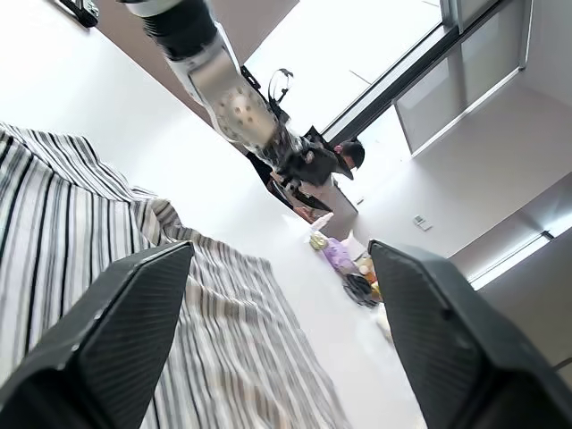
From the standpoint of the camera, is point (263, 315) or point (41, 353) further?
point (263, 315)

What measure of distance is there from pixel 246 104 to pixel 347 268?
2.508 ft

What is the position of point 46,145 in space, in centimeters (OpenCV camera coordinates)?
(-23.6, -8.5, 26.8)

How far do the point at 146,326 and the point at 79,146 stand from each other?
330 mm

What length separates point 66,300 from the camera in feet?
0.614

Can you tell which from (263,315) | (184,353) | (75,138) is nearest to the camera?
(184,353)

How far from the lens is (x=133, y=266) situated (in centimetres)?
6.9

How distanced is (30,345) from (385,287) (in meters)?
0.201

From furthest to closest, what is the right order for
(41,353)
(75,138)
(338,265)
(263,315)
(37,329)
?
(338,265) → (263,315) → (75,138) → (37,329) → (41,353)

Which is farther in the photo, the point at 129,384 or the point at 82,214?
the point at 82,214

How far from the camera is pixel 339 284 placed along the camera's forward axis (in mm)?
937

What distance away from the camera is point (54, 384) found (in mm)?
48

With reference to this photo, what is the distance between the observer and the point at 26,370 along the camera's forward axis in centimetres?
4.7

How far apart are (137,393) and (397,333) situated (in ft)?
0.239

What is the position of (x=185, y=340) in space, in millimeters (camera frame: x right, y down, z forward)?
(-90, 100, 250)

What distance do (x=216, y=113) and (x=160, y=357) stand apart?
333 mm

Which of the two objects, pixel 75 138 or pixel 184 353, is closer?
pixel 184 353

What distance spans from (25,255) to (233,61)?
290 mm

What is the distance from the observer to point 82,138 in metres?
0.317

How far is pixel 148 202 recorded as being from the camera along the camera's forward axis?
32.2 cm

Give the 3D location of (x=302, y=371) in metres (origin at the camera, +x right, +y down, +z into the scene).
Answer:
(0.026, 0.193, 0.374)

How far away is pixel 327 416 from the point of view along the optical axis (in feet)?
1.139

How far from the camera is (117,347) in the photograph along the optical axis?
0.197 ft
